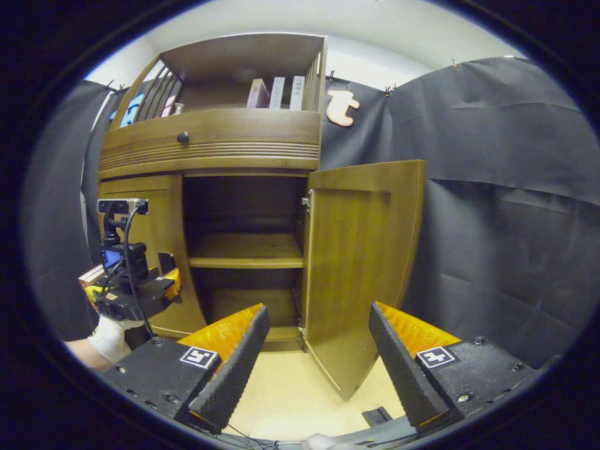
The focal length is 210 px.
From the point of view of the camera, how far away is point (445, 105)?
0.563m

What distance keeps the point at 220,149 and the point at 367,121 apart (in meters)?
0.983

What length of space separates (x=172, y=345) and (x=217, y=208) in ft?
2.393

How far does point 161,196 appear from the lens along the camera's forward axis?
1.155 feet

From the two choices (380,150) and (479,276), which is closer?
(479,276)

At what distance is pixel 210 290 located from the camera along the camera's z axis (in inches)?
30.13

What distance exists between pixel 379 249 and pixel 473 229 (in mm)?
646

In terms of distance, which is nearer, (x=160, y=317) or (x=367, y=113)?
(x=160, y=317)

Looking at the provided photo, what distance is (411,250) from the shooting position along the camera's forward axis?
154mm

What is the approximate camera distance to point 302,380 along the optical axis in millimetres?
404

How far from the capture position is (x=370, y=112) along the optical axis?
97.5cm

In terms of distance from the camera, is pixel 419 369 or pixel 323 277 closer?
pixel 419 369

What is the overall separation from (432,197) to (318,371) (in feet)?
2.859

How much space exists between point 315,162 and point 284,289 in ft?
2.137

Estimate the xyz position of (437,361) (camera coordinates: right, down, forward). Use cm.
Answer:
(5.8, 6.8, 5.1)

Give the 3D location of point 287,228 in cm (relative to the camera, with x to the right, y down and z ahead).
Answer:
(-4.8, 1.5, 78.5)

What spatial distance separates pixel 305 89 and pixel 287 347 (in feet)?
3.299

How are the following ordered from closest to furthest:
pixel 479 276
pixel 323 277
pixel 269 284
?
pixel 323 277, pixel 479 276, pixel 269 284

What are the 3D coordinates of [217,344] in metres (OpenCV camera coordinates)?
(-0.048, 0.075, 0.087)

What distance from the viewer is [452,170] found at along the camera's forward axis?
0.600 m

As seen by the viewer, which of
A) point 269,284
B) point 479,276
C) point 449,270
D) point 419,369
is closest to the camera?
point 419,369

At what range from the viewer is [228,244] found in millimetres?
549

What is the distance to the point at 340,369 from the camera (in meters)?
0.280
